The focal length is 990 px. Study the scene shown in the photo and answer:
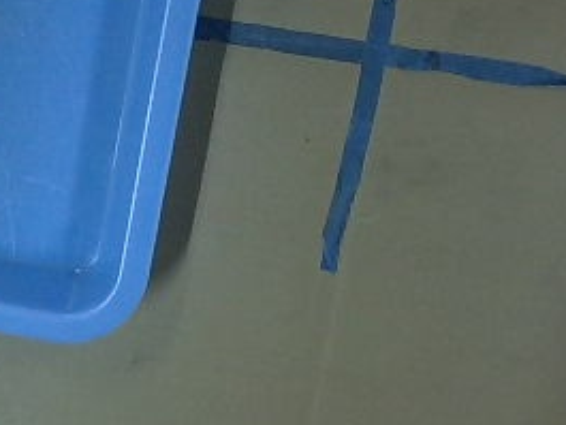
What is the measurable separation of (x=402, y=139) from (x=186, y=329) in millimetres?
133

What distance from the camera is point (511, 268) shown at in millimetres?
460

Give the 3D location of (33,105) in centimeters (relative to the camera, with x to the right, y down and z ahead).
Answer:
(-11.0, -4.7, 42.9)

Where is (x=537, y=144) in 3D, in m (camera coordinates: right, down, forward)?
(0.112, -0.030, 0.443)

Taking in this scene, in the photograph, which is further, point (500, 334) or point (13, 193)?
point (500, 334)

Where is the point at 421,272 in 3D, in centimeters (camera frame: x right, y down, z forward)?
(6.3, 2.7, 45.9)

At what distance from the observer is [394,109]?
0.44 m

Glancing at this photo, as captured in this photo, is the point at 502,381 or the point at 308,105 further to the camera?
the point at 502,381

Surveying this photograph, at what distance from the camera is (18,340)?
46.4cm

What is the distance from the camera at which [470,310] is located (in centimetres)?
46.5

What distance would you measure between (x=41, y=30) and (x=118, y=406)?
18.2 centimetres

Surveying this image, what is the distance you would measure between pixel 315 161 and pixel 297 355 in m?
0.10

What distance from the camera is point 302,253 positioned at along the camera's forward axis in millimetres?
454

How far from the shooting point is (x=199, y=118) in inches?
17.09

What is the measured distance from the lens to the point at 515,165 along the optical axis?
445 millimetres

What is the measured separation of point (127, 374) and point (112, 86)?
0.14 meters

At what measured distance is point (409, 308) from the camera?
18.28 inches

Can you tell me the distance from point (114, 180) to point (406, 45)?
142 millimetres

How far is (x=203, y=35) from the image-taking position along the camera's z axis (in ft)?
1.38

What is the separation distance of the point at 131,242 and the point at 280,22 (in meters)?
0.11

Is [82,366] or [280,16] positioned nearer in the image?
[280,16]
